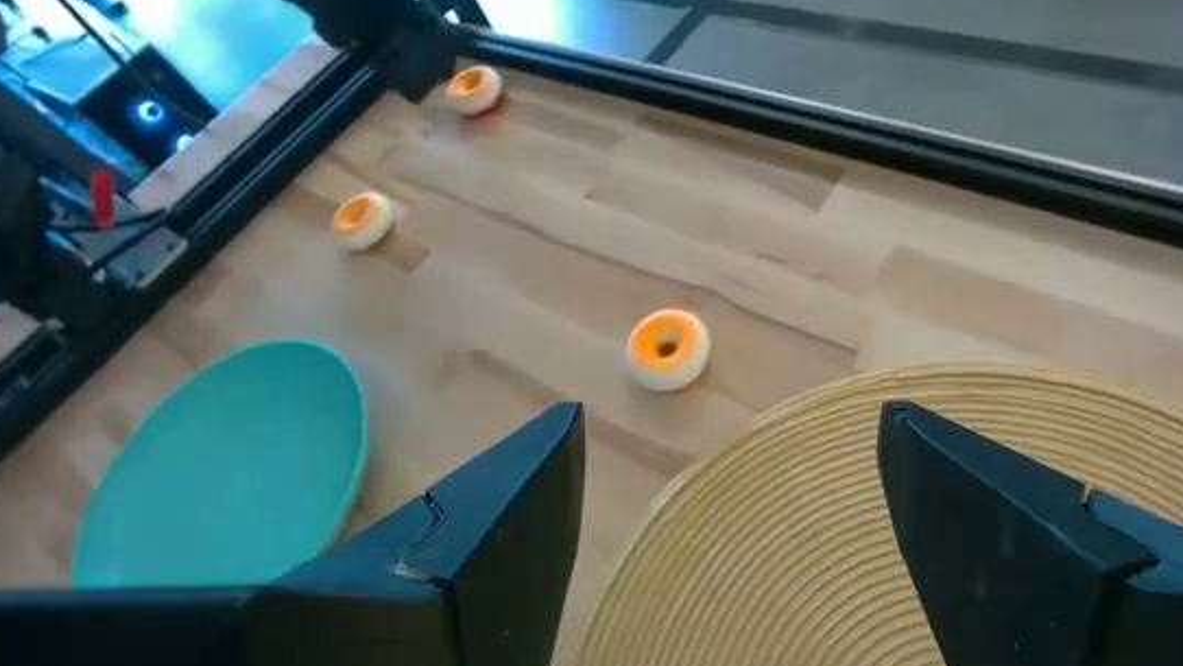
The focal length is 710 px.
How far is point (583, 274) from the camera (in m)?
0.472
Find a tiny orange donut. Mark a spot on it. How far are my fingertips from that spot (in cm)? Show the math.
Where the fingertips would meet: pixel (749, 440), depth ≈ 10.9 cm
Tiny orange donut: pixel (671, 341), depth ≈ 40.5 cm
Ahead = object depth - fingertip depth = 40.5 - 10.9 = 29.6 cm
Right of the fingertips ≈ -1.5 cm
Down from the fingertips ≈ -0.6 cm
Total distance = √(ahead² + right² + down²) = √(29.6² + (-1.5)² + (-0.6)²) = 29.6 cm
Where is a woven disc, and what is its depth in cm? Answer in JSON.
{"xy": [758, 621], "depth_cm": 32.3}
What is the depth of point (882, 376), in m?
0.372
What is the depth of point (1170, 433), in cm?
31.9
